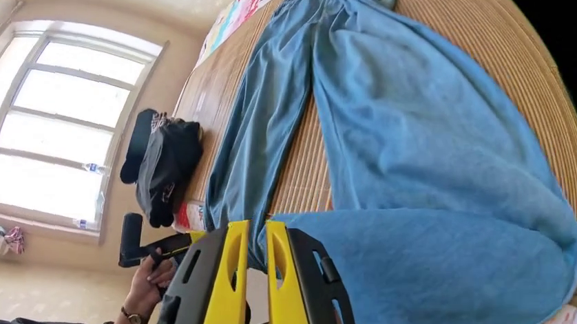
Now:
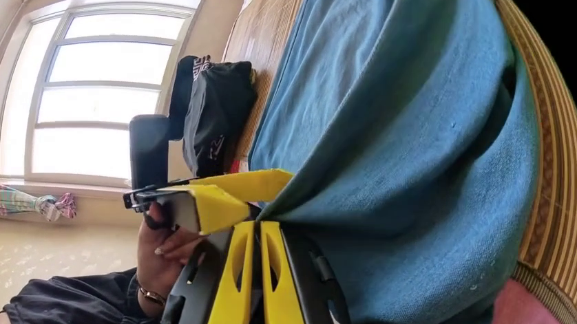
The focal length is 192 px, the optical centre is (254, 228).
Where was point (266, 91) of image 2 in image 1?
[211, 147]
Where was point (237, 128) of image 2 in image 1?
[186, 176]
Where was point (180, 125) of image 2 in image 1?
[135, 171]
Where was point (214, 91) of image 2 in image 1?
[169, 145]
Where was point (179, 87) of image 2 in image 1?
[135, 136]
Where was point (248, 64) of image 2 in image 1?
[197, 124]
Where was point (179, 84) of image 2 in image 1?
[136, 133]
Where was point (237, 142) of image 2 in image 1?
[185, 188]
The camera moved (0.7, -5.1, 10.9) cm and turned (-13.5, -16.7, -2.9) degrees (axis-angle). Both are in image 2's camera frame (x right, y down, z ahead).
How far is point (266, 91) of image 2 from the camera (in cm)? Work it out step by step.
Same point in image 1: (211, 147)
Lens distortion: too large to triangulate
Depth: about 40.8 cm
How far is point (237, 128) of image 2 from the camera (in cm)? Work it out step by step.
Same point in image 1: (186, 176)
Lens distortion: too large to triangulate
Depth: about 49.4 cm
